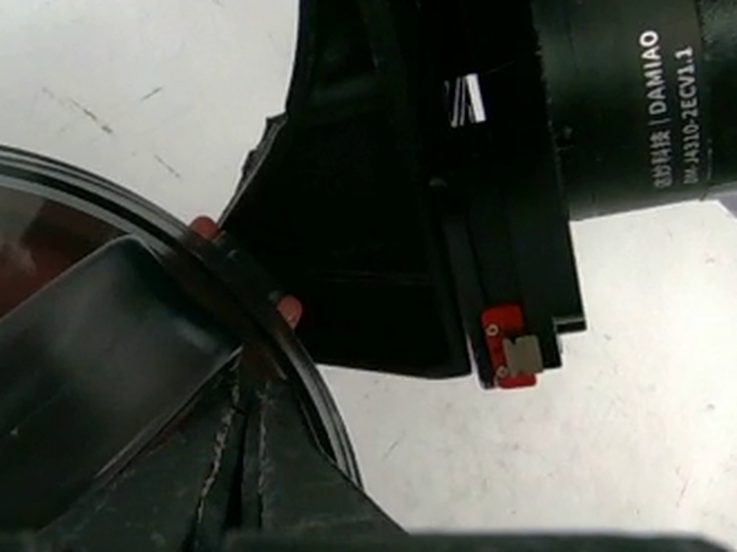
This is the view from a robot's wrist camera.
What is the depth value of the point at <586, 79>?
About 6.0 inches from the camera.

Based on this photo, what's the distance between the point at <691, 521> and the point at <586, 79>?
Roughly 12.5 inches in a straight line.

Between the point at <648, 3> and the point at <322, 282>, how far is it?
It comes to 3.3 inches.

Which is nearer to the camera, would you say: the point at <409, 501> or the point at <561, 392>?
The point at <409, 501>, I think.

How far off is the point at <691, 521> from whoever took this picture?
It's about 16.2 inches away.

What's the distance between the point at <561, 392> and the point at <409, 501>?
Somewhere around 4.1 inches.

